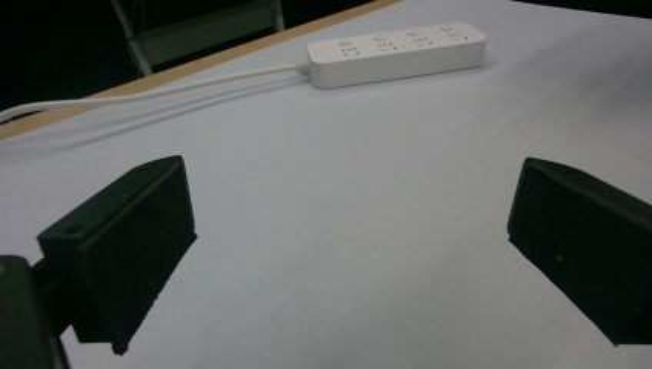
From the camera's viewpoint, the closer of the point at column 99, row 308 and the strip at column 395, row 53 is the point at column 99, row 308.
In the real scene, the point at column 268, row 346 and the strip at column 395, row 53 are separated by thirty-two centimetres, point to point.
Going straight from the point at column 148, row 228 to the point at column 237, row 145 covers twenty-five centimetres.
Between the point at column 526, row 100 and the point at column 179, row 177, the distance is thirty-five centimetres.
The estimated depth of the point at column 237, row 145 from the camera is thirty-two centimetres.
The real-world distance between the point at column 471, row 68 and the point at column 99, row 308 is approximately forty-two centimetres.
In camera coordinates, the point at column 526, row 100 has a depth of thirty-three centimetres.
